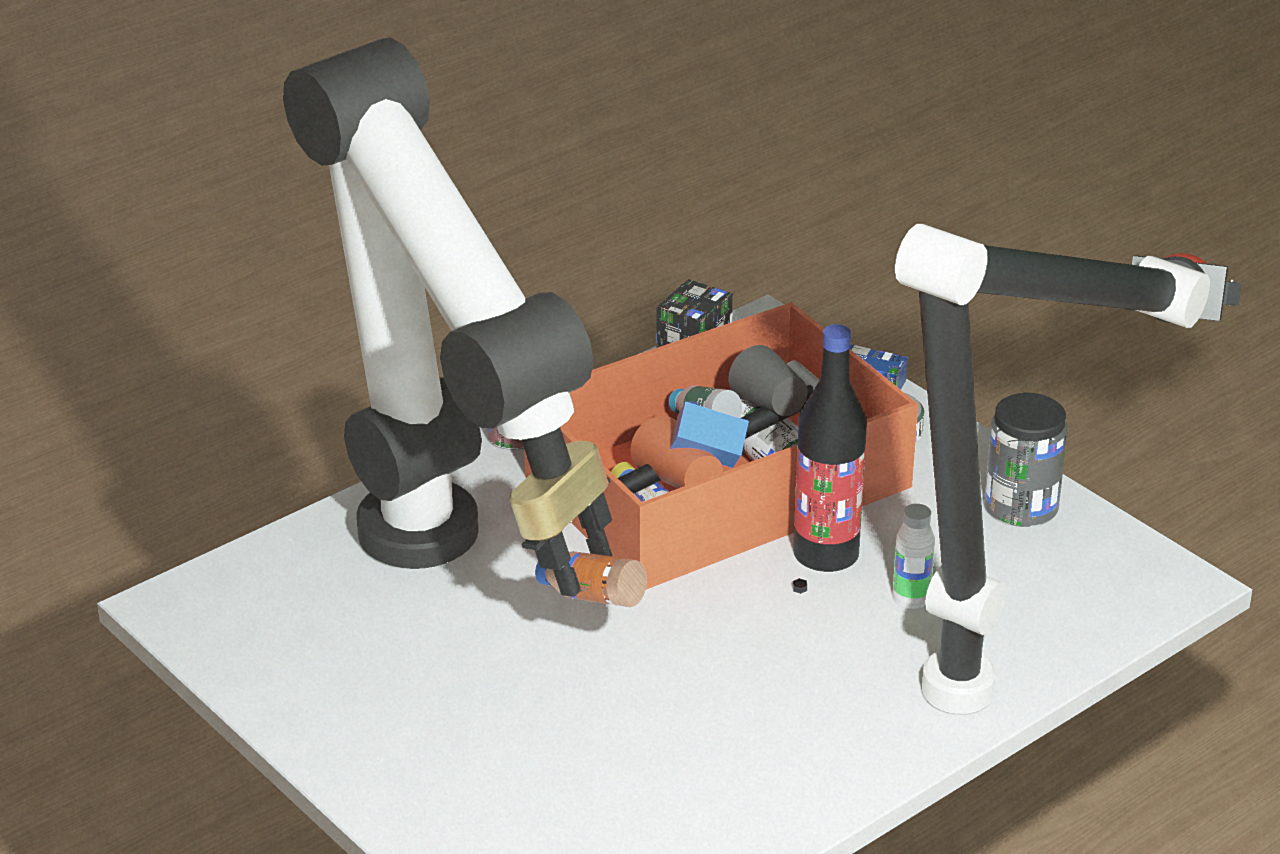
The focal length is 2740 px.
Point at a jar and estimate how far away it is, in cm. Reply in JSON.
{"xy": [1026, 459], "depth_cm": 312.6}
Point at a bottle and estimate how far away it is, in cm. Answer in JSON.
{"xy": [830, 464], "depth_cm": 303.2}
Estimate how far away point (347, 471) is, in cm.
437.7
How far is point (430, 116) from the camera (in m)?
5.34
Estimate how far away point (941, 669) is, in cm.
291.6
